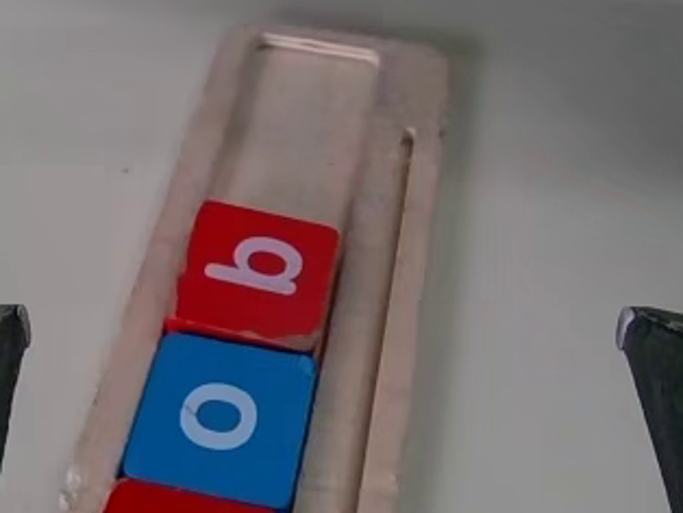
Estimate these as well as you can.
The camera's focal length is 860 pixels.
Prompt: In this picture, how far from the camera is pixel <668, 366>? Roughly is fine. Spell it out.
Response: Nine centimetres

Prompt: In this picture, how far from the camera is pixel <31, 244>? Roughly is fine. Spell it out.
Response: Eighteen centimetres

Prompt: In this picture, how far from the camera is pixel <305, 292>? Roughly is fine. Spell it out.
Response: Seventeen centimetres

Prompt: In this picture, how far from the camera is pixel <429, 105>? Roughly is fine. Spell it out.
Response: Twenty-one centimetres

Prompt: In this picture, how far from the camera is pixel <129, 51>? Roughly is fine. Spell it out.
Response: Twenty-two centimetres

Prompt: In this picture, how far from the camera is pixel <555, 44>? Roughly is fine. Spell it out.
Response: Twenty-four centimetres

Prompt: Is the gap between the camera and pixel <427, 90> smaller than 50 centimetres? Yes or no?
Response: Yes

